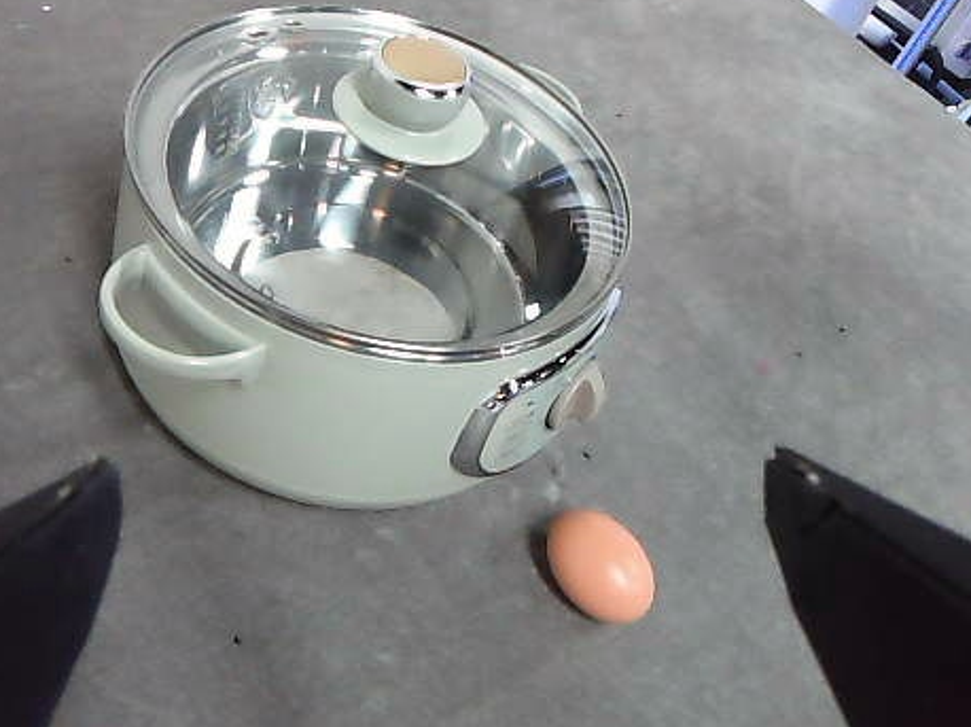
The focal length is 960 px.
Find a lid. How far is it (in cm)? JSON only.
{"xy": [397, 193], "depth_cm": 55.6}
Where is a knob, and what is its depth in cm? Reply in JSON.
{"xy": [581, 397], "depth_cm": 44.3}
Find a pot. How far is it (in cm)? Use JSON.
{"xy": [359, 289], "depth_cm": 56.4}
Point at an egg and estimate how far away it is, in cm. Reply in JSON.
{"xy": [601, 564], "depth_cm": 45.3}
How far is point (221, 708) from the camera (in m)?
0.397
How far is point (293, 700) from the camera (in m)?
0.406
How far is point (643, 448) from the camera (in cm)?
55.2
